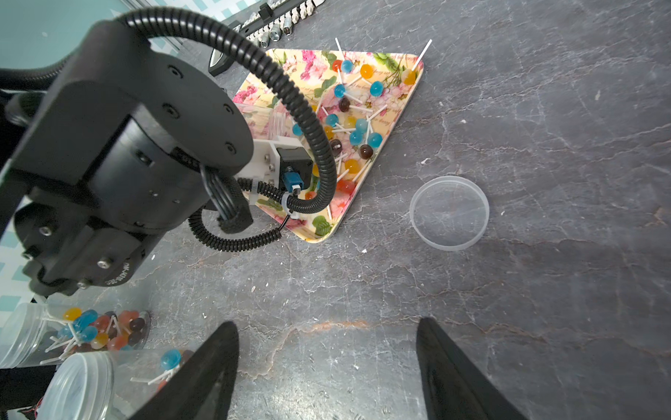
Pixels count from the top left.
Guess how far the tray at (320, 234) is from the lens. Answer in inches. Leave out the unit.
10.0
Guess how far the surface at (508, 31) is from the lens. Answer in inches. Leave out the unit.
9.4
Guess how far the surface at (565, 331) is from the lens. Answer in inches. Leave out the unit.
6.2
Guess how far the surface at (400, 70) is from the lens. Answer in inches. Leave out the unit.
10.9
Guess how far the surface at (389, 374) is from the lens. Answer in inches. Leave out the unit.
7.5
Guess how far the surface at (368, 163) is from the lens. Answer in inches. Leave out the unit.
9.9
